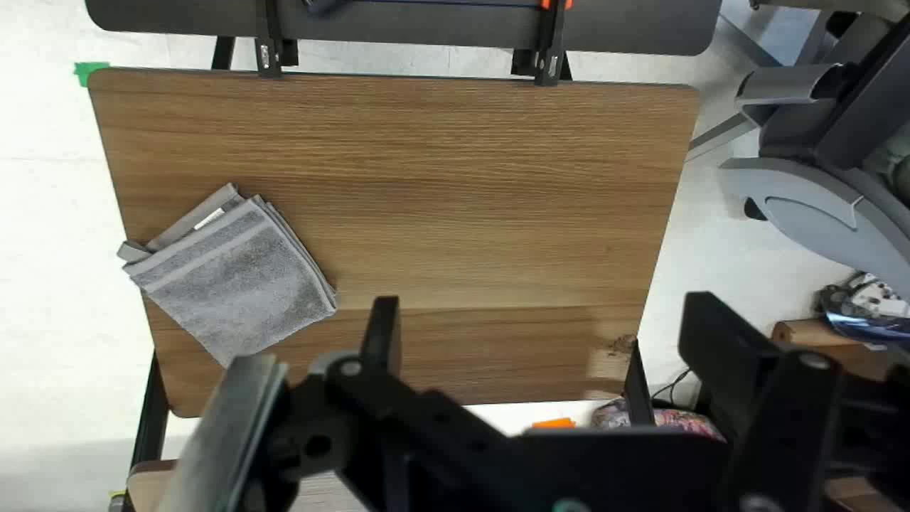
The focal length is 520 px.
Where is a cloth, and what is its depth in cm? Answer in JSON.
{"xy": [238, 281], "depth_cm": 57.3}
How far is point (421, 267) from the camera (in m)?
0.633
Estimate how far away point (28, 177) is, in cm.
117.8
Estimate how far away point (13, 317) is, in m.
1.326
